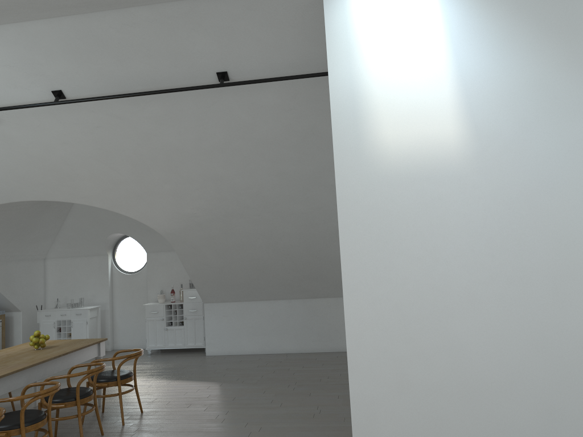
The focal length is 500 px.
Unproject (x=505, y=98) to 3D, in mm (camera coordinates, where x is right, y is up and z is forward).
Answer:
(1499, 738, 3539)

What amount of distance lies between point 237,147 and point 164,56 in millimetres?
1404

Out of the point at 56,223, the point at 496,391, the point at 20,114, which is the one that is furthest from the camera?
the point at 56,223

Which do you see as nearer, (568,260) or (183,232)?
(568,260)

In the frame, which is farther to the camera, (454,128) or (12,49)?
(12,49)

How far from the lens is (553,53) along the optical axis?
3.52 m

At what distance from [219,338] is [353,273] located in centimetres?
584

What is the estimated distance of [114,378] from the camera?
5472 millimetres

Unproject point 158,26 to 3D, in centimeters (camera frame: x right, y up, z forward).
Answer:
(-131, 174, 495)

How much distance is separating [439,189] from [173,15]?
306 cm

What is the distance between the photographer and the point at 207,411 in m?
5.67

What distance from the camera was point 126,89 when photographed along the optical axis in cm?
554

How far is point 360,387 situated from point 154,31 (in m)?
3.81

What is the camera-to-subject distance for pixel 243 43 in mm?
5055

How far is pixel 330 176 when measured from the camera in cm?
642

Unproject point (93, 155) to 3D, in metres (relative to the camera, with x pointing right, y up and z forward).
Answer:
(-2.49, 0.60, 6.32)

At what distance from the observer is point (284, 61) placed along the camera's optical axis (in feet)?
17.0

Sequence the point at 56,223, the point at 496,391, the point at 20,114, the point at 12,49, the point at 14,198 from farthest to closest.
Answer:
the point at 56,223
the point at 14,198
the point at 20,114
the point at 12,49
the point at 496,391

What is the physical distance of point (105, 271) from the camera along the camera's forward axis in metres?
10.0

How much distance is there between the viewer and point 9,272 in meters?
9.23

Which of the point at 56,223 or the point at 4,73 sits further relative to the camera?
the point at 56,223

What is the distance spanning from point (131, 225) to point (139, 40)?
16.5 ft

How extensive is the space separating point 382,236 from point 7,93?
4589mm
